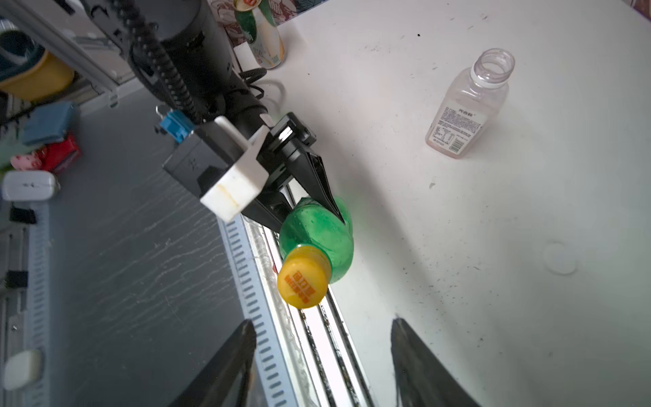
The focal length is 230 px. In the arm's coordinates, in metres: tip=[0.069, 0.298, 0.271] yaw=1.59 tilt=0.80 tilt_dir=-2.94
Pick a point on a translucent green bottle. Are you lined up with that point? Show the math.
Translucent green bottle: at (316, 236)
Going straight down, the gripper lands at: (356, 295)
Offset right in the picture ≈ -0.017 m
Offset up in the picture ≈ 0.047 m
Picture right, in the arm's axes = (cos(yaw), sin(yaw)) = (cos(1.59), sin(1.59)) = (-0.019, 1.000)
Picture up, in the arm's axes = (-sin(yaw), cos(yaw)) = (-1.000, -0.019)
Move = offset right × picture right + offset up × picture up = -0.017 × (-0.019, 1.000) + 0.047 × (-1.000, -0.019) = (-0.047, -0.018) m
New position = tip + move = (0.069, 0.298) + (-0.047, -0.018) = (0.022, 0.280) m
Distance to move = √((-0.047)² + (-0.018)²) = 0.050 m
Lined up (within 0.02 m)? 0.050 ≥ 0.02, so no
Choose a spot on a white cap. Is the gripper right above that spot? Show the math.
White cap: at (560, 260)
Going straight down, the gripper lands at: (356, 295)
Offset right in the picture ≈ 0.285 m
Offset up in the picture ≈ 0.048 m
Picture right, in the arm's axes = (cos(yaw), sin(yaw)) = (cos(1.59), sin(1.59)) = (-0.019, 1.000)
Picture up, in the arm's axes = (-sin(yaw), cos(yaw)) = (-1.000, -0.019)
Move = offset right × picture right + offset up × picture up = 0.285 × (-0.019, 1.000) + 0.048 × (-1.000, -0.019) = (-0.053, 0.284) m
New position = tip + move = (0.069, 0.298) + (-0.053, 0.284) = (0.016, 0.582) m
Distance to move = √((-0.053)² + 0.284²) = 0.289 m
Lined up (within 0.02 m)? 0.289 ≥ 0.02, so no
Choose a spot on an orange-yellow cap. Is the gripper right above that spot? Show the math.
Orange-yellow cap: at (302, 282)
Going straight down, the gripper lands at: (356, 295)
Offset right in the picture ≈ -0.017 m
Offset up in the picture ≈ 0.018 m
Picture right, in the arm's axes = (cos(yaw), sin(yaw)) = (cos(1.59), sin(1.59)) = (-0.019, 1.000)
Picture up, in the arm's axes = (-sin(yaw), cos(yaw)) = (-1.000, -0.019)
Move = offset right × picture right + offset up × picture up = -0.017 × (-0.019, 1.000) + 0.018 × (-1.000, -0.019) = (-0.018, -0.017) m
New position = tip + move = (0.069, 0.298) + (-0.018, -0.017) = (0.051, 0.281) m
Distance to move = √((-0.018)² + (-0.017)²) = 0.025 m
Lined up (within 0.02 m)? 0.025 ≥ 0.02, so no
